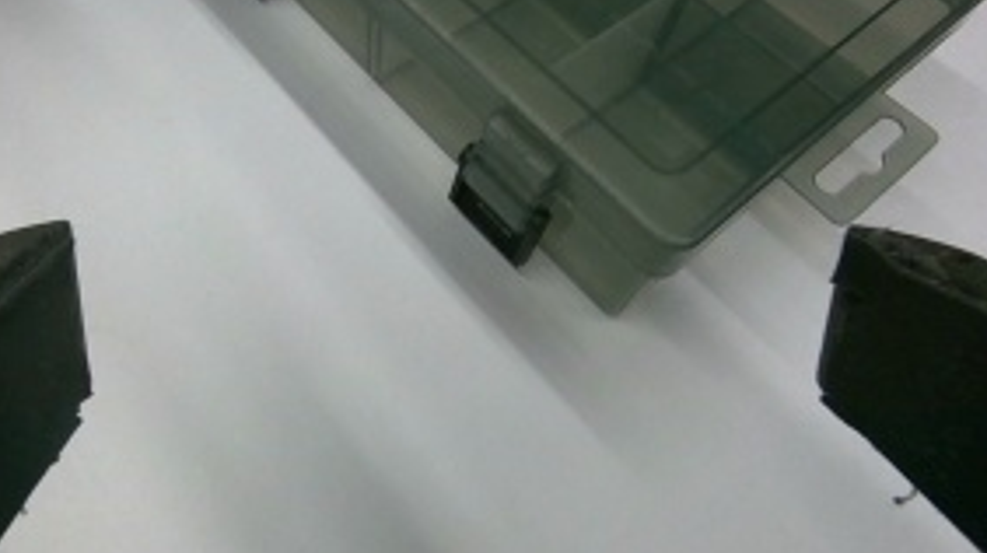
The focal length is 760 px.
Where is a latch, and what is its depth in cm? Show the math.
Position in the image: (505, 187)
Edges: (469, 143), (548, 222)
Apparent size = sqrt((548 - 469)^2 + (222 - 143)^2) = 112 px
Physical size: about 2.7 cm
Depth = focal length * physical size / apparent size = 760 * 2.7 / 112 = 18.3 cm
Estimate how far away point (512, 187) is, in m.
0.178
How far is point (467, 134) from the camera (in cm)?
19.4
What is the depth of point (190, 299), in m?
0.192
